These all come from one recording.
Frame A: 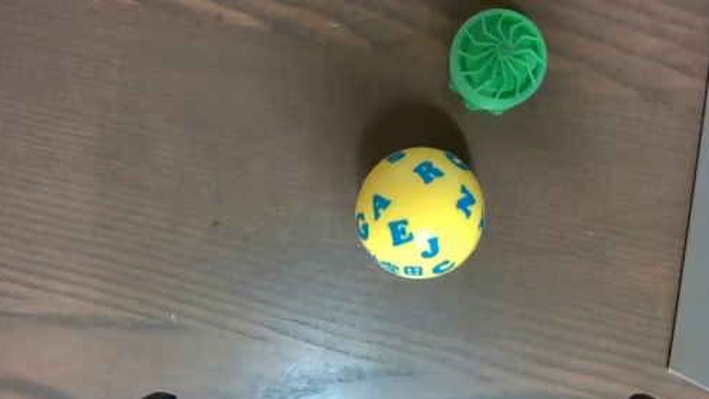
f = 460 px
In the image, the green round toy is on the right.
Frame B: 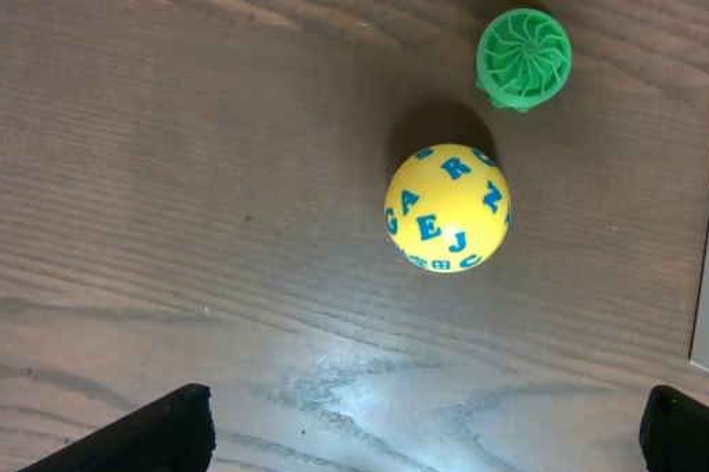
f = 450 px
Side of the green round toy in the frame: right.
